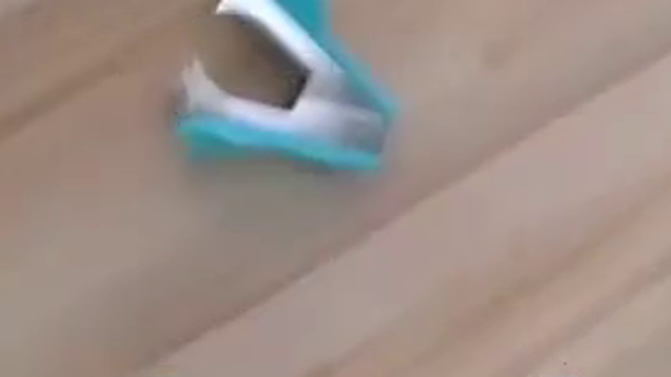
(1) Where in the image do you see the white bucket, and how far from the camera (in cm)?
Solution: No white bucket visible
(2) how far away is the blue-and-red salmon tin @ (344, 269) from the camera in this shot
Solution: No blue-and-red salmon tin in view
